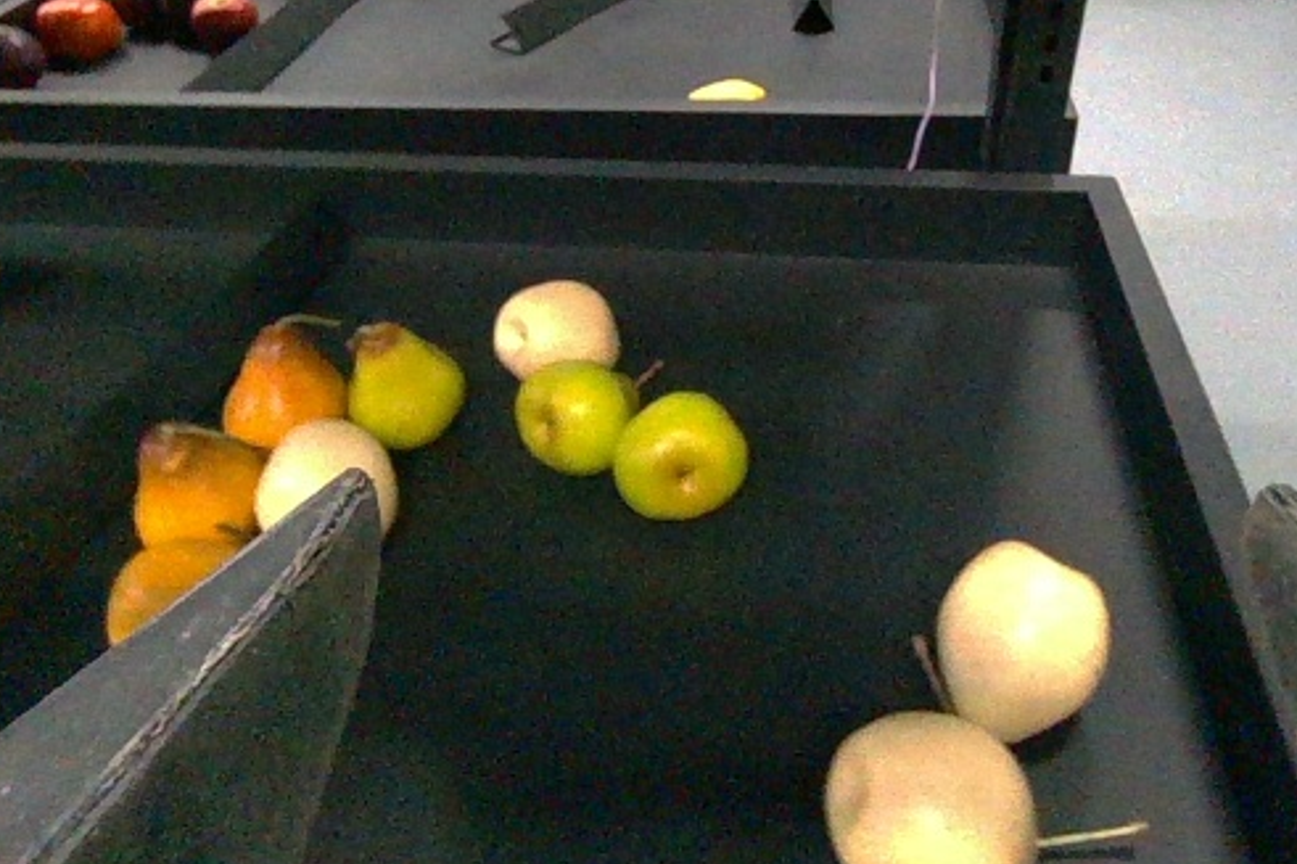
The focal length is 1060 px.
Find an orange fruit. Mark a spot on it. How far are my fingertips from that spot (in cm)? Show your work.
Where the fingertips would meet: at (807, 516), depth ≈ 10.0 cm
Orange fruit: at (199, 476), depth ≈ 57.5 cm
Ahead = object depth - fingertip depth = 57.5 - 10.0 = 47.5 cm
Right of the fingertips ≈ -29.7 cm
Down from the fingertips ≈ 8.6 cm
Total distance = √(ahead² + right² + down²) = √(47.5² + (-29.7)² + 8.6²) = 56.7 cm
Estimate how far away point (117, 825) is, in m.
0.06
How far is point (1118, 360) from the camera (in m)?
0.71
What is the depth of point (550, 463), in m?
0.65
